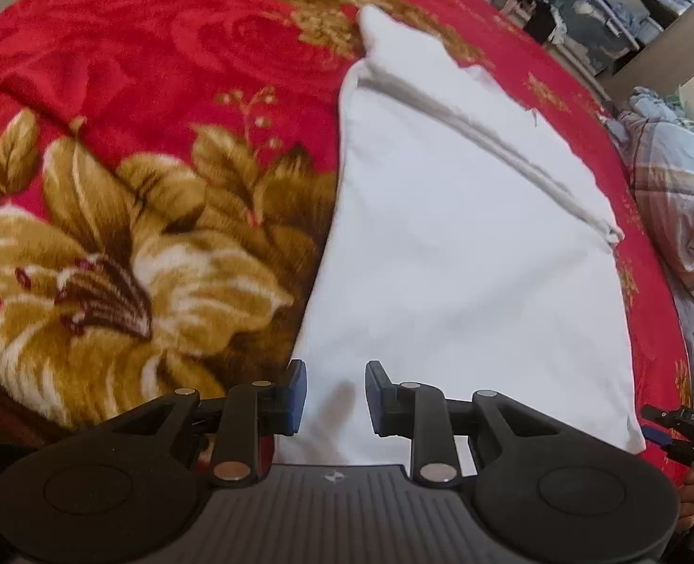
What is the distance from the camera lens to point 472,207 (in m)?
0.280

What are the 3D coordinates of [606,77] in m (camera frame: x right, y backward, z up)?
(1.719, -1.540, 1.341)

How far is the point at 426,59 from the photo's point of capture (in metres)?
0.350

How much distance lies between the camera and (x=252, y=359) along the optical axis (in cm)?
16.7

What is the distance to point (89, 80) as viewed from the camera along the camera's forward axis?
16.8 centimetres

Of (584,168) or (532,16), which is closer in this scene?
(584,168)

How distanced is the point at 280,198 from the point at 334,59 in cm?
19.1

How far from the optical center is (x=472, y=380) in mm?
217

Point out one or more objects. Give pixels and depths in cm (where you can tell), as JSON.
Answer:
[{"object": "blanket", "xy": [134, 86], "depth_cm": 18.4}, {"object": "big golden flower", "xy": [111, 276], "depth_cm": 14.7}, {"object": "white garment", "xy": [465, 261], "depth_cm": 25.1}, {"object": "checked quilt", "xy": [678, 195]}]

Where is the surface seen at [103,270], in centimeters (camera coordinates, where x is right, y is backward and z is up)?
(-12.2, -14.6, 0.6)

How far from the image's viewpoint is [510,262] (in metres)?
0.278

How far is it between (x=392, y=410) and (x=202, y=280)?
0.119 meters

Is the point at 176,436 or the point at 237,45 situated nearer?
the point at 176,436

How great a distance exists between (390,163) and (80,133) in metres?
0.218

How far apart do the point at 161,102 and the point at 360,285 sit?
18.0cm

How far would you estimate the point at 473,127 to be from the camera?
32.7 centimetres

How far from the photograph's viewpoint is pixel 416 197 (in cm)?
25.2

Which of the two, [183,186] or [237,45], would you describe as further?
[237,45]
